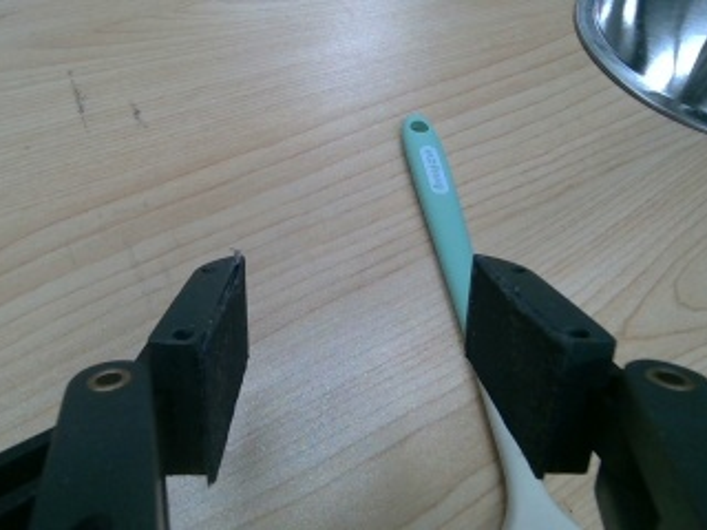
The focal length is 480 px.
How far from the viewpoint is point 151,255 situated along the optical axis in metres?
0.163

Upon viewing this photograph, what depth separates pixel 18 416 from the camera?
0.131 meters

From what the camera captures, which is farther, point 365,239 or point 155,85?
point 155,85

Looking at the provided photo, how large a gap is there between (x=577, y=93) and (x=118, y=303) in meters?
0.220

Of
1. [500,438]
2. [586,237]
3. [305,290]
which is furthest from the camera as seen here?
[586,237]

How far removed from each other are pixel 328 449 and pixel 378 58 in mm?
180

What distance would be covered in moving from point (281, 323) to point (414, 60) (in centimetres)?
15.0

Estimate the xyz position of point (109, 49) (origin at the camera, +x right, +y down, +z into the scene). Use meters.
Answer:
(-0.115, -0.102, 0.215)

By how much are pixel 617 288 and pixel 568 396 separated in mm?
122

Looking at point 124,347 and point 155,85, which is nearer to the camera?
point 124,347

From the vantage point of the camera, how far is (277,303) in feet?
0.523

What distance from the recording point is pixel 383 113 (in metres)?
0.212

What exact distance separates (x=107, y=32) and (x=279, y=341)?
0.180 m

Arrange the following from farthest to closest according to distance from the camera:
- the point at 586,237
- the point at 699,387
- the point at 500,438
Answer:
the point at 586,237 > the point at 500,438 > the point at 699,387

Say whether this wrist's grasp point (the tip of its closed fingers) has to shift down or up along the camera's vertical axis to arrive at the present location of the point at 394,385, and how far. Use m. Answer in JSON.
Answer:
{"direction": "down", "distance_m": 0.030}

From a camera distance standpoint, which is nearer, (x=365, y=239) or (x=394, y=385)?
(x=394, y=385)

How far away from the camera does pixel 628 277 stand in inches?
7.18

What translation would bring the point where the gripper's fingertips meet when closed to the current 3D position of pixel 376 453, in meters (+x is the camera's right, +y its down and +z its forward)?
(0.007, 0.047, 0.025)

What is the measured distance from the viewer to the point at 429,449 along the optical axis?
142mm

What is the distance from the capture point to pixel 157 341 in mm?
69

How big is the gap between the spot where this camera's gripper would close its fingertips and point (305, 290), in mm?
52

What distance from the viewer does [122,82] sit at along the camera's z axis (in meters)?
0.205

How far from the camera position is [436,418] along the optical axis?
0.481ft

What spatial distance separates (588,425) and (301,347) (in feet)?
0.304

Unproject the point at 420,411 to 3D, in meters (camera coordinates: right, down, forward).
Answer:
(0.020, 0.044, 0.147)

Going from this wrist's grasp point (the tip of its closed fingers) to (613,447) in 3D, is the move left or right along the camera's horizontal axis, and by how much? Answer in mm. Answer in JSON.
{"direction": "right", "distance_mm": 38}

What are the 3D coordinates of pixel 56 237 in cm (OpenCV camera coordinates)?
(-10.6, -1.0, 16.2)
